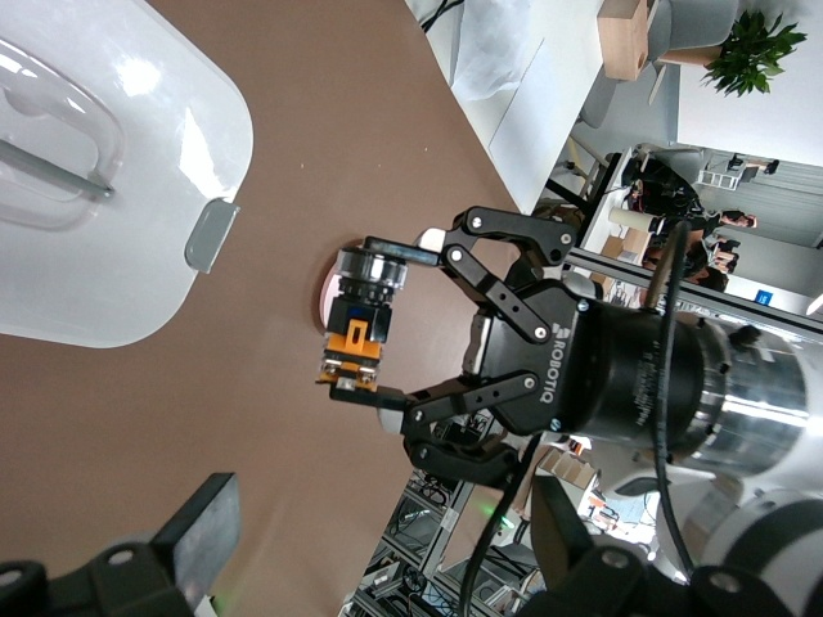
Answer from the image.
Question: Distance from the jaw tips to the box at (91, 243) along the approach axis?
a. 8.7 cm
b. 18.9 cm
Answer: b

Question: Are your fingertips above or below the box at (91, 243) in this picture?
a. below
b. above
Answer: a

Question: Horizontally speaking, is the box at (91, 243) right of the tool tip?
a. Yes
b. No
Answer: b

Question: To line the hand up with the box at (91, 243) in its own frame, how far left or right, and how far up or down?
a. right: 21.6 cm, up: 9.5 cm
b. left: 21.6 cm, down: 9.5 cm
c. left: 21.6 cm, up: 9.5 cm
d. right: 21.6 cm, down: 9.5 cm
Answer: c

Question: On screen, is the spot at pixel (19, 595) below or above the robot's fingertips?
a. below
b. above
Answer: a

